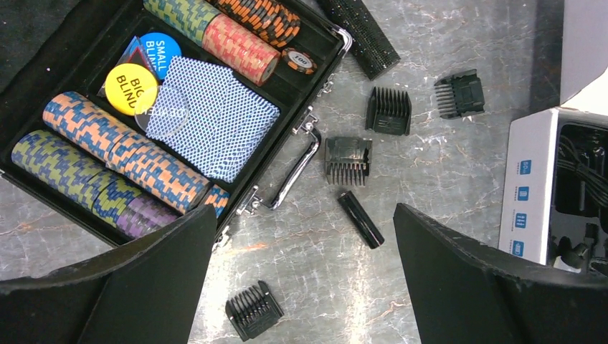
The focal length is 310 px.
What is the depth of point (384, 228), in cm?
34.5
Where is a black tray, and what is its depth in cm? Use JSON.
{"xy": [72, 62], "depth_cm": 28.5}
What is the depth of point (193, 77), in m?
0.307
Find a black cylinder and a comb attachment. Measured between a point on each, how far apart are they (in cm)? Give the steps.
Black cylinder: at (372, 236), depth: about 33.0 cm
Comb attachment: at (461, 102), depth: about 35.5 cm
Difference across the image: about 18.4 cm
Depth difference = 35.5 - 33.0 = 2.5 cm
Total distance = sqrt(difference across the image^2 + depth difference^2) = sqrt(18.4^2 + 2.5^2) = 18.6 cm
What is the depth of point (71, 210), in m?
0.277
